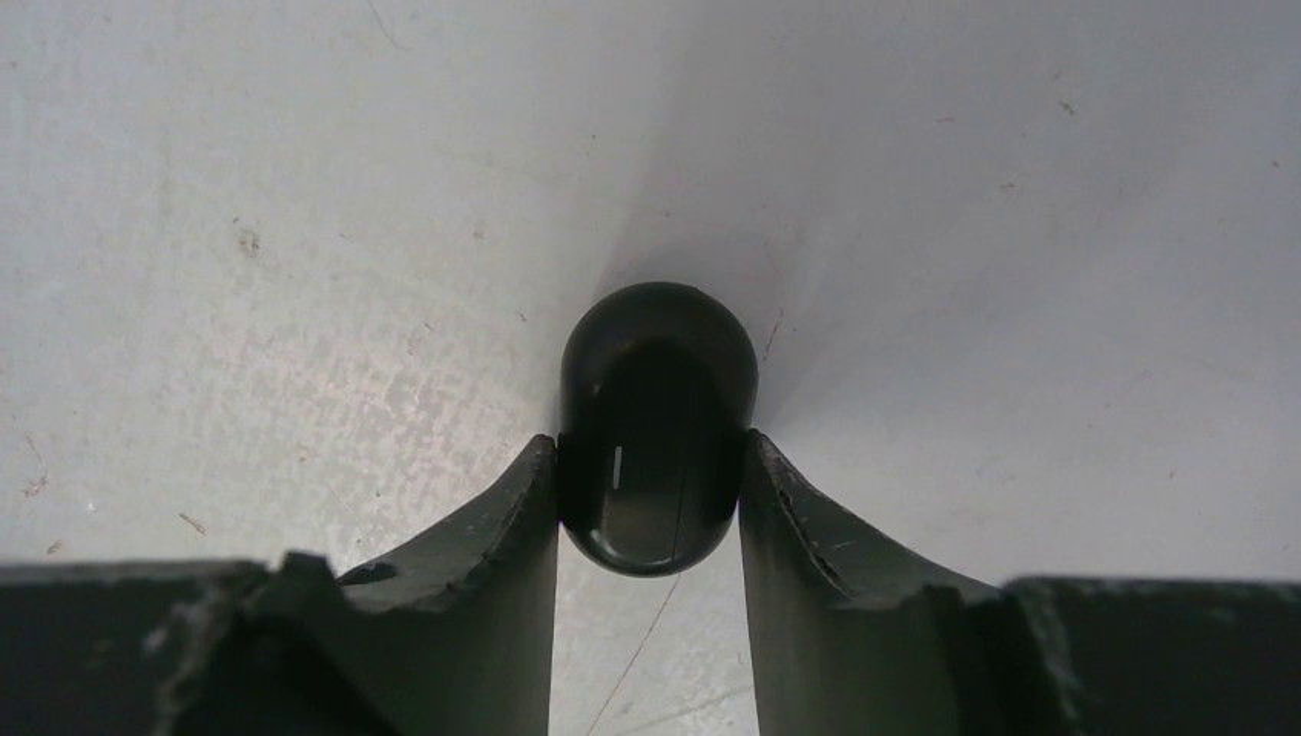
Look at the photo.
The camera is 13.4 centimetres above the table.
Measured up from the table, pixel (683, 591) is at 0.0 centimetres.
